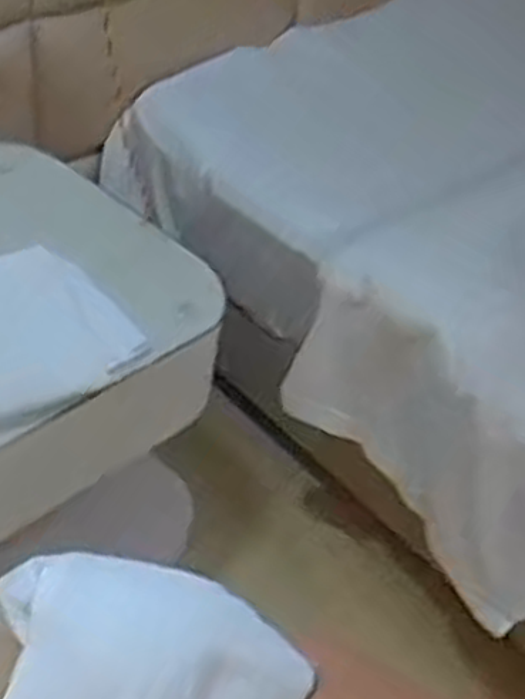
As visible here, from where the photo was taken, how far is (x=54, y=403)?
1.189 meters

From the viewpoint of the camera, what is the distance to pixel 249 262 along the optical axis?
68.25 inches

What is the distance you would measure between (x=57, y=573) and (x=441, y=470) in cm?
105.0

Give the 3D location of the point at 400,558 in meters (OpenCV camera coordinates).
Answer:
(0.239, 0.363, 1.731)

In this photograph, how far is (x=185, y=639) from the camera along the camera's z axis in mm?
432

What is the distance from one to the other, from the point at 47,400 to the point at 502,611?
2.366 feet

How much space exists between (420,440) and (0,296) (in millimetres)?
647

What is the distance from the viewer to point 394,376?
1454 millimetres

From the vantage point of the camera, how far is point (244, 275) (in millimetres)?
1759

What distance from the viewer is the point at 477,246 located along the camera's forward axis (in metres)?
1.725

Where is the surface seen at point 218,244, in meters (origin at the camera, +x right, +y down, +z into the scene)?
(-0.080, -0.189, 1.726)

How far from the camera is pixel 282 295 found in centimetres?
175.6

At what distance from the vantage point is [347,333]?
1.452 metres

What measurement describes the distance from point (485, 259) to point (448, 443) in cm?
44.7

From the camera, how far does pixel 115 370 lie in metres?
1.243

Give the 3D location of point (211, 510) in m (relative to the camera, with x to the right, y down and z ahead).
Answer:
(-0.102, 0.311, 1.911)

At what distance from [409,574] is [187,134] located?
889mm
